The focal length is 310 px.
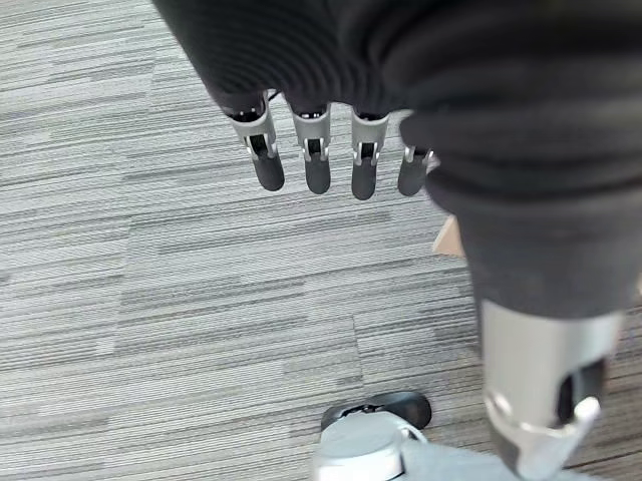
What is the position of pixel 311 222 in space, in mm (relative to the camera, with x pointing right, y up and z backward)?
(-32, 69, -601)

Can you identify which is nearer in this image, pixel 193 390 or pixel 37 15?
pixel 193 390

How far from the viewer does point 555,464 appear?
82 millimetres

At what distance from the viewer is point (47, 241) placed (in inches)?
23.38

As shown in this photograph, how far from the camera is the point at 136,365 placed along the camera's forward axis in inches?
20.10

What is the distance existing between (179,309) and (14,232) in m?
0.38

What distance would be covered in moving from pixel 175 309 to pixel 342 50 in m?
0.56

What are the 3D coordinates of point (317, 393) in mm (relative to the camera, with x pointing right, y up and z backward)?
(-16, -212, -493)

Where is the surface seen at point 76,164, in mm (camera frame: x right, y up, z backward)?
(-525, 196, -658)

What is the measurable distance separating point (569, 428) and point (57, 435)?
66.6 cm

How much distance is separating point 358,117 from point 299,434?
0.47 m

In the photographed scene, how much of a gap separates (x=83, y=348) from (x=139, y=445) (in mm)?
187

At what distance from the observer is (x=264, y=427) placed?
477mm

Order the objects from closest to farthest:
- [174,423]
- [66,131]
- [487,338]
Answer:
1. [487,338]
2. [174,423]
3. [66,131]

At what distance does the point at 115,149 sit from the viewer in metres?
0.67

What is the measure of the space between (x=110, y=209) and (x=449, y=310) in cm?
66.4

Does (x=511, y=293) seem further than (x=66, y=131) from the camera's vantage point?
No

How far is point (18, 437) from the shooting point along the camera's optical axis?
48.1 centimetres

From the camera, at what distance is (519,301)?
0.06m

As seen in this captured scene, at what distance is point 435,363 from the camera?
1.681ft

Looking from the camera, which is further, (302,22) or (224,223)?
(224,223)

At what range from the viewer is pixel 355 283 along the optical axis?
55.7cm

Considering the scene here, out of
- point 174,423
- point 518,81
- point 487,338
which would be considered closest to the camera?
point 518,81
